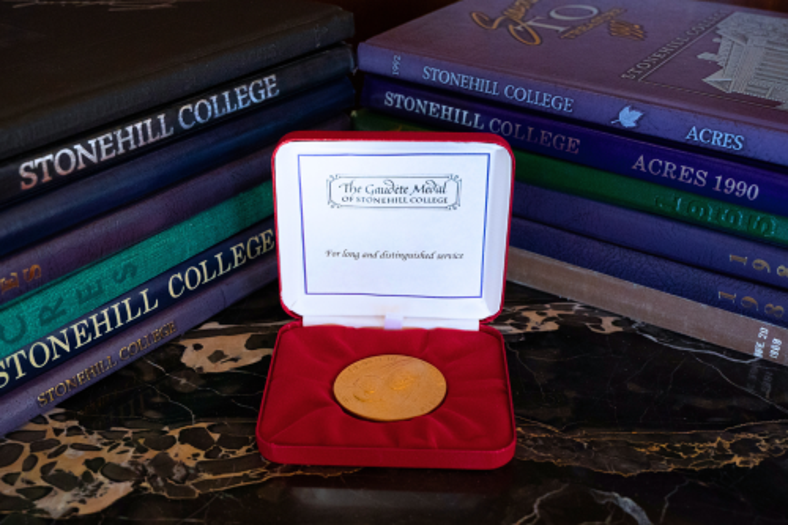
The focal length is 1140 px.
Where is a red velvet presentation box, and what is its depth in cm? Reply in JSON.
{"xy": [390, 294], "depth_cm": 53.0}
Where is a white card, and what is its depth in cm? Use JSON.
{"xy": [393, 229], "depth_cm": 52.2}
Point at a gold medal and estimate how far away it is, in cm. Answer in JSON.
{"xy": [390, 388], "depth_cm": 49.1}
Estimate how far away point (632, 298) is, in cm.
55.7
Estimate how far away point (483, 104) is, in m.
0.565
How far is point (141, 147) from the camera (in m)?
0.501
